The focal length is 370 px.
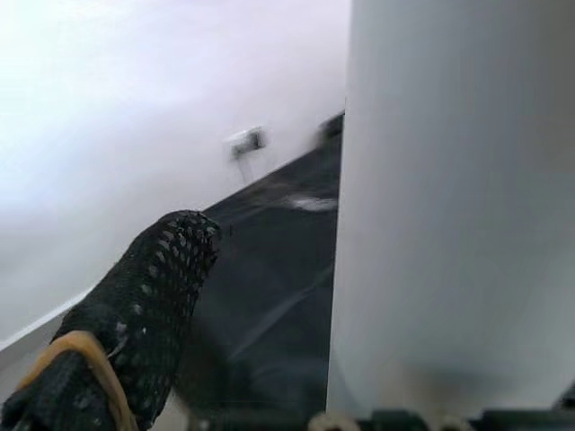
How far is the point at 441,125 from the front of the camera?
4.3 cm

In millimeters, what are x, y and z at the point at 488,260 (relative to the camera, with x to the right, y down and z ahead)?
(26, 7, 48)

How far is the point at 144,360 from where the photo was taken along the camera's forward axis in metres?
0.062

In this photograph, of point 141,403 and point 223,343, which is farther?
point 223,343

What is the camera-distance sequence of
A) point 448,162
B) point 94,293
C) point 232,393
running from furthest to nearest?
1. point 232,393
2. point 94,293
3. point 448,162

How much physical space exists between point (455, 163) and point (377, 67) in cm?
1.5

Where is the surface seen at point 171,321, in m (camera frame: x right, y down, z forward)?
(-0.022, 0.021, 0.069)

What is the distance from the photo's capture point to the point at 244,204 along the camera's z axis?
42.4 centimetres

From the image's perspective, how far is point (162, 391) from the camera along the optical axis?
0.065 meters

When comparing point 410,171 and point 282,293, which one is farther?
point 282,293

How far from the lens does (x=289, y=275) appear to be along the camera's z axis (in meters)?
0.328

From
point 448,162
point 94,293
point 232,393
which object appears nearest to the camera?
point 448,162

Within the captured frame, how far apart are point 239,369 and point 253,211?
189 millimetres

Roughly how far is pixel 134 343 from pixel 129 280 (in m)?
0.011

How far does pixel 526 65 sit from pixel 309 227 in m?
0.345

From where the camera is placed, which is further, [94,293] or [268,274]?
[268,274]

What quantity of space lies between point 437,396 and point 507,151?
0.039 metres

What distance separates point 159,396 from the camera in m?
0.064

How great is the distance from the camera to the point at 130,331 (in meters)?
0.061

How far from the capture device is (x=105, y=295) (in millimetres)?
64

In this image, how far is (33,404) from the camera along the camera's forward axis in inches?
1.98

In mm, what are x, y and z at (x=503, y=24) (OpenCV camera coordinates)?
(22, -19, 37)

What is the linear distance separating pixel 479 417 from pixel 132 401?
0.179ft
